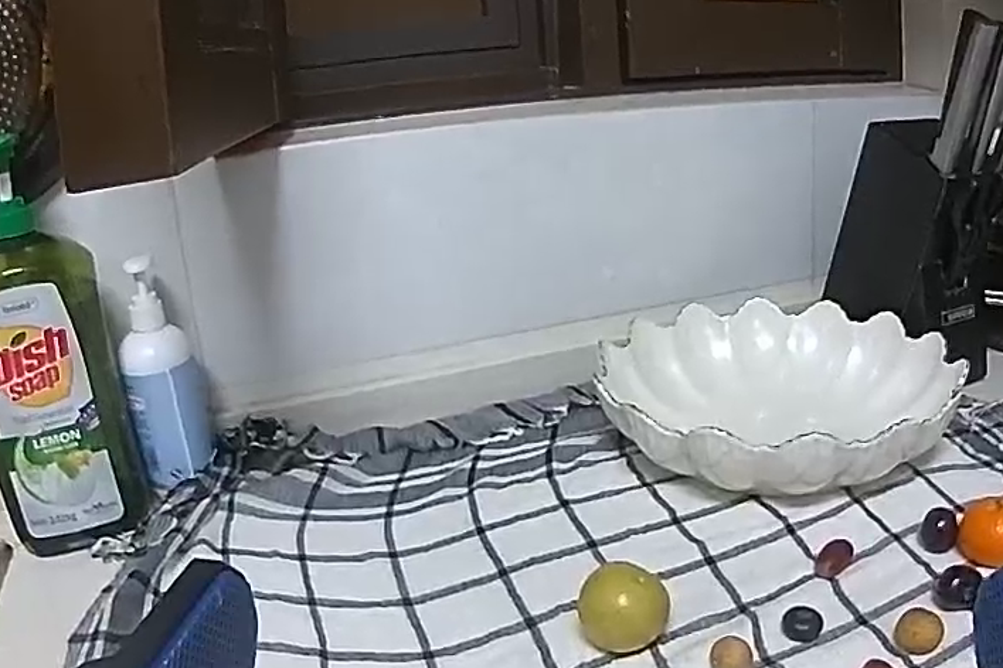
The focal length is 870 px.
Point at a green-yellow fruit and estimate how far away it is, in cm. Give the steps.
Location: (621, 605)
Edge pixels: (578, 607), (669, 607)
Span in pixels = 669 - 578 = 91 px
Physical span ~ 4.7 cm
Depth = focal length * physical span / span in pixels = 870 * 4.7 / 91 = 44.9 cm
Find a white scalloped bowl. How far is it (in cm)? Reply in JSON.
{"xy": [754, 401], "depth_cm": 72.1}
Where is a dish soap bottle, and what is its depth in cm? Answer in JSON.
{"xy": [30, 317], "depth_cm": 48.0}
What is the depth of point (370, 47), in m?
0.785
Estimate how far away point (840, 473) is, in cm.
55.1
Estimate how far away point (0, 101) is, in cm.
48.8
